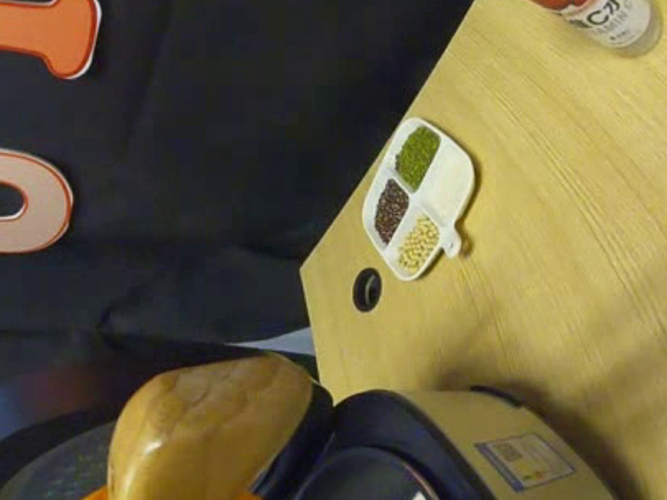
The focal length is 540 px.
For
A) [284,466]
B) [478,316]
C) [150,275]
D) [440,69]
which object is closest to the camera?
[284,466]

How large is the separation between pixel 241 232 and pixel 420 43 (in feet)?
1.358

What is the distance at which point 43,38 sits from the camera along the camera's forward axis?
458 millimetres

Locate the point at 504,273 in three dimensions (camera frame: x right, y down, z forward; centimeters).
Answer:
(15.7, 2.4, 45.9)

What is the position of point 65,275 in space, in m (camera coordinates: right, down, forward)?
(-0.434, 0.050, 0.779)

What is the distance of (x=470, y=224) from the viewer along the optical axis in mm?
513

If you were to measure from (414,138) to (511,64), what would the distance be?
0.526 feet

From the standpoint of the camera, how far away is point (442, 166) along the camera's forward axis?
0.539 m

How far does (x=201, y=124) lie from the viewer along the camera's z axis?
0.611 meters

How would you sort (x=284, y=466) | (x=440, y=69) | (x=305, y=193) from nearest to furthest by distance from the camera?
(x=284, y=466) < (x=440, y=69) < (x=305, y=193)

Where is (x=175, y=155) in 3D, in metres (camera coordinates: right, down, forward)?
(-0.197, -0.138, 0.639)

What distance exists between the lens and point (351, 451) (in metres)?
0.330

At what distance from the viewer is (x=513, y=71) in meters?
0.468

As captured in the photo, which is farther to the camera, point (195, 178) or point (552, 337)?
point (195, 178)

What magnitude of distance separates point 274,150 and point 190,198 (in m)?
0.144

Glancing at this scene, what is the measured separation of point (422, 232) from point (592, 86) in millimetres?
251

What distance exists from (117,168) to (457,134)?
424mm

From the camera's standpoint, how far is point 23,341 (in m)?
0.809

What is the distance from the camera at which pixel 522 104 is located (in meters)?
0.457

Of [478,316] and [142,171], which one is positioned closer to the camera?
[478,316]

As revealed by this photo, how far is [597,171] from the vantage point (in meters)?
0.377

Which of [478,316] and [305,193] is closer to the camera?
[478,316]

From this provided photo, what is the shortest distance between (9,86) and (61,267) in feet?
1.261
